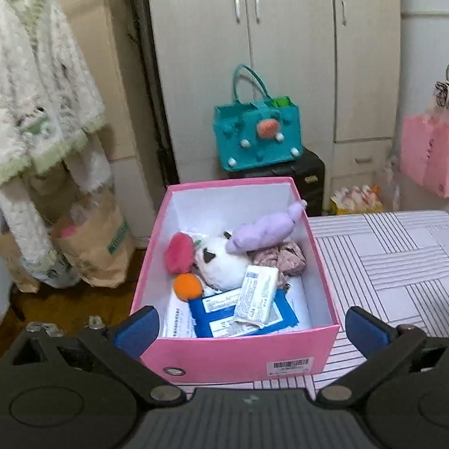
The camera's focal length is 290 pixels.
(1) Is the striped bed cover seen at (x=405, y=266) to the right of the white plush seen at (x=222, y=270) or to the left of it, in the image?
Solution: Right.
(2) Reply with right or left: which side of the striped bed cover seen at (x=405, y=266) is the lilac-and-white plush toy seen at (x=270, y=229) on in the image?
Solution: Left.
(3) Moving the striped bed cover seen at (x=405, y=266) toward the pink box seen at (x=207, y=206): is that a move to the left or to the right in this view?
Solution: Left.
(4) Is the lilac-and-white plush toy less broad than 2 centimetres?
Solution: No.
